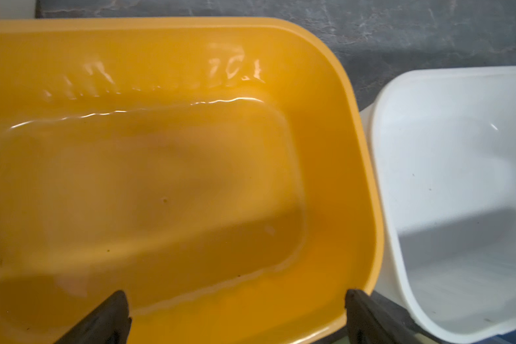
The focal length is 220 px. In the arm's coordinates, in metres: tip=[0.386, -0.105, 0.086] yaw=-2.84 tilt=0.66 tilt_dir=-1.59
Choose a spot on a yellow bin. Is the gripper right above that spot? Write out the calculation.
Yellow bin: at (147, 157)
Where the gripper would land: (211, 268)
Offset right in the picture ~ -0.049 m
Offset up in the picture ~ 0.076 m
Picture right, in the arm's axes = (cos(yaw), sin(yaw)) = (cos(-2.84), sin(-2.84)) = (-0.955, -0.297)
Picture up, in the arm's axes = (-sin(yaw), cos(yaw)) = (0.297, -0.955)
Move = offset right * picture right + offset up * picture up = -0.049 * (-0.955, -0.297) + 0.076 * (0.297, -0.955) = (0.069, -0.058) m
New position = tip + move = (0.386, -0.105) + (0.069, -0.058) = (0.455, -0.163) m
Distance to move = sqrt(0.069**2 + (-0.058)**2) = 0.090 m
Lined up (within 0.02 m)? 0.090 >= 0.02, so no
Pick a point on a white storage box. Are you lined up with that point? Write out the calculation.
White storage box: at (455, 128)
Where the gripper would land: (211, 268)
Offset right in the picture ~ 0.261 m
Offset up in the picture ~ 0.121 m
Picture right, in the arm's axes = (cos(yaw), sin(yaw)) = (cos(-2.84), sin(-2.84)) = (-0.955, -0.297)
Picture up, in the arm's axes = (-sin(yaw), cos(yaw)) = (0.297, -0.955)
Move = offset right * picture right + offset up * picture up = 0.261 * (-0.955, -0.297) + 0.121 * (0.297, -0.955) = (-0.213, -0.193) m
New position = tip + move = (0.386, -0.105) + (-0.213, -0.193) = (0.173, -0.298) m
Distance to move = sqrt((-0.213)**2 + (-0.193)**2) = 0.287 m
Lined up (within 0.02 m)? 0.287 >= 0.02, so no
